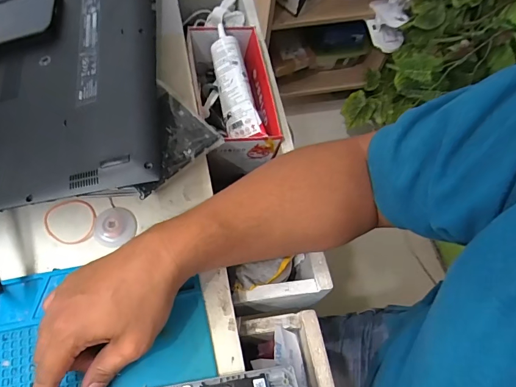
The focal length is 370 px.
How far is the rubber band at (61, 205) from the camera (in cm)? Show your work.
Opposite edges: (43, 222), (96, 222)
True size ≈ 5.6 cm
Size in the image = 96 - 43 = 53 px
Distance from the camera = focal length · true size / size in the image = 370 · 5.6 / 53 = 39.1 cm
